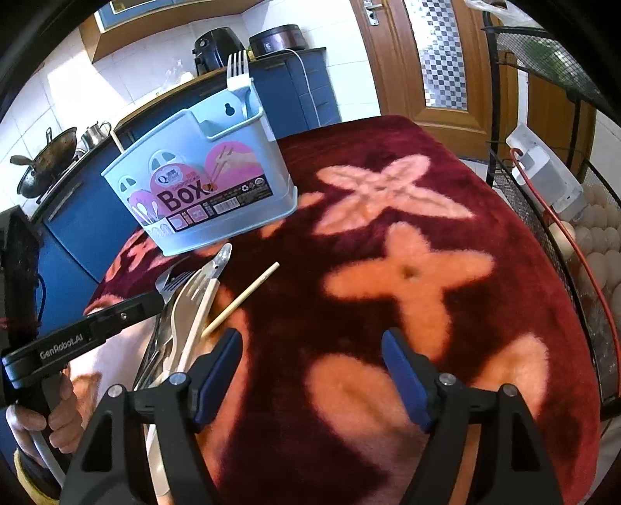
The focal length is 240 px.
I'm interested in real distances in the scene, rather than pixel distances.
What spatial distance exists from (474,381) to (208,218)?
0.849ft

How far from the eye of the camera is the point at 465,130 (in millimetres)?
988

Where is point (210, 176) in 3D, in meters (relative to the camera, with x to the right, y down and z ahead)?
(-0.092, -0.086, 0.193)

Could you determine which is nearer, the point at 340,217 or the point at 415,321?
the point at 415,321

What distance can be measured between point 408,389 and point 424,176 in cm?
21.8

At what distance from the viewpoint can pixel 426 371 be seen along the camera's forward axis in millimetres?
75

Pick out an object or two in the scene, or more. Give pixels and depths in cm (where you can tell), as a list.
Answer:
- fork (238, 72): 16.9 cm
- loose chopstick (241, 297): 16.7 cm
- wooden door (431, 58)
- wok (46, 159)

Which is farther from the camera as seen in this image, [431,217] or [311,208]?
[311,208]

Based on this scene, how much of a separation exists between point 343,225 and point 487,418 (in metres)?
0.174

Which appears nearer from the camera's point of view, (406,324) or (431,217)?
(406,324)

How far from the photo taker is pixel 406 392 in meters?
0.077

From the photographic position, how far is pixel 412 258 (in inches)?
5.83

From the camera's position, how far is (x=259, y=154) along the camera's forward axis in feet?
0.620

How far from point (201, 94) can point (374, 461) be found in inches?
39.42

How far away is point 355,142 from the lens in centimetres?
31.5

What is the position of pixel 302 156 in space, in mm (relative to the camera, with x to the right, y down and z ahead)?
(-13, -168, 326)

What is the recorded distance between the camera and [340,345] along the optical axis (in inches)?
4.97

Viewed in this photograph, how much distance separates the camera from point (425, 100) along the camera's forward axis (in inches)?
39.28
